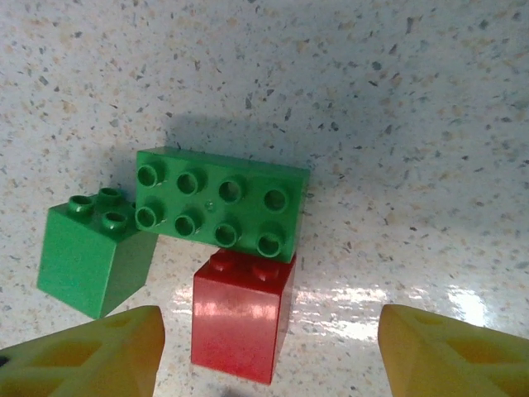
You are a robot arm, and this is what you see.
When the green lego at pixel x=96, y=258 is moved to the red lego at pixel x=241, y=289, does it go right or left in the photo?
1) left 2) right
-> 2)
Is the green lego at pixel x=96, y=258 thinner than 2 cm across?
1) No 2) Yes
-> 1)
